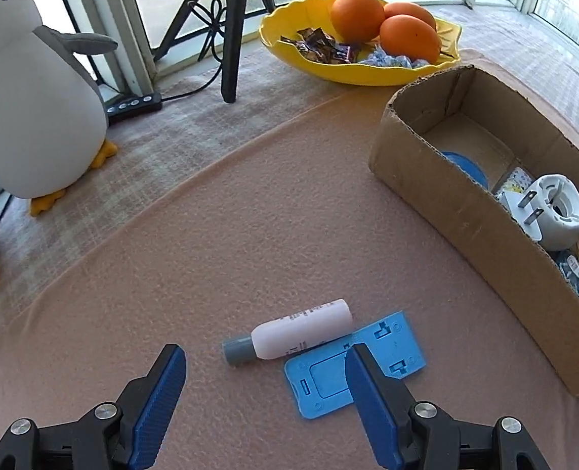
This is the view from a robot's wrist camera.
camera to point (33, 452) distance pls 42mm
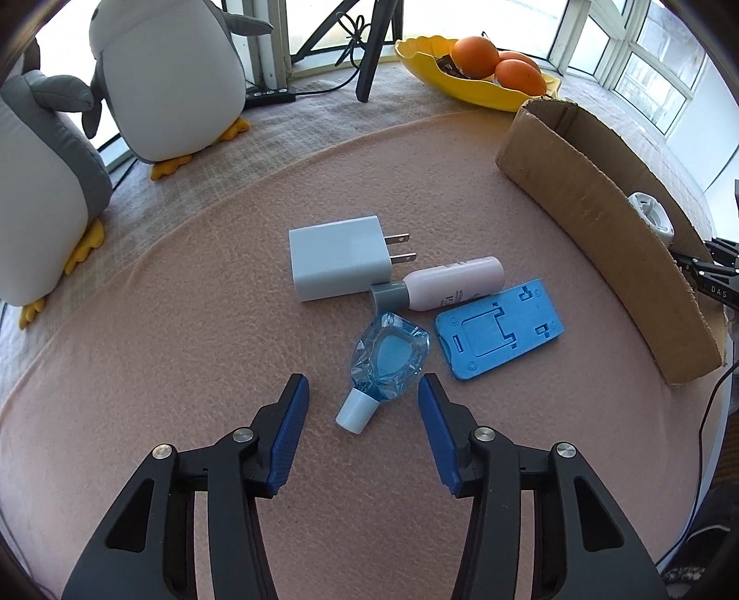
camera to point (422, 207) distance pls 175mm
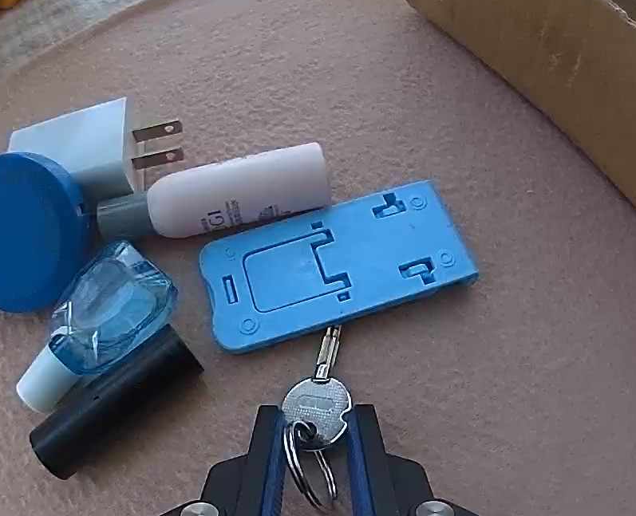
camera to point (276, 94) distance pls 181mm
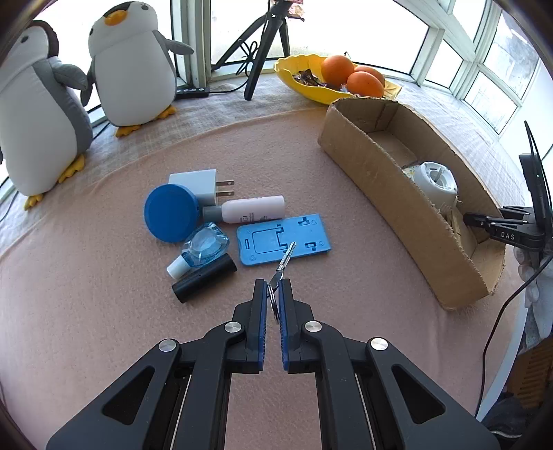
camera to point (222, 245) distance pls 162mm
